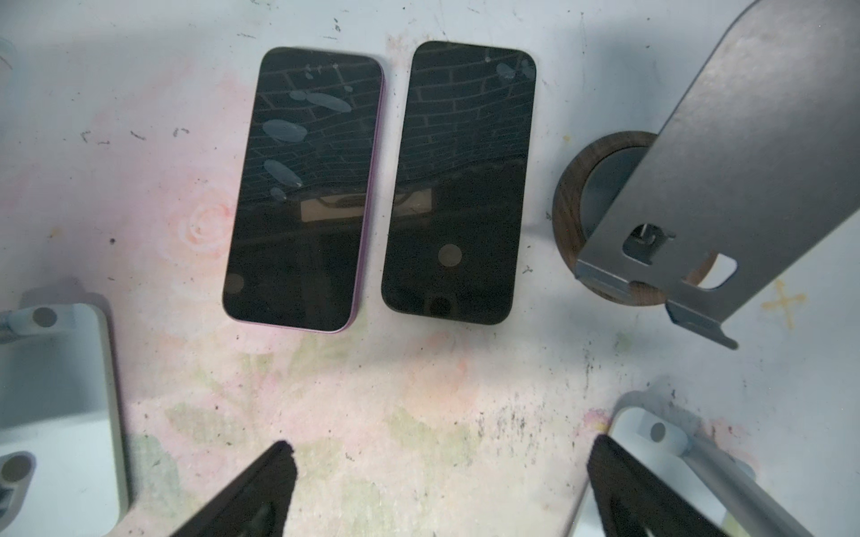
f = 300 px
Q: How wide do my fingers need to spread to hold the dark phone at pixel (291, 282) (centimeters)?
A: 7.0
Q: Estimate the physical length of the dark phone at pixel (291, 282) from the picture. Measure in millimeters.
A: 146
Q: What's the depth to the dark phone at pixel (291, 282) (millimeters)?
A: 163
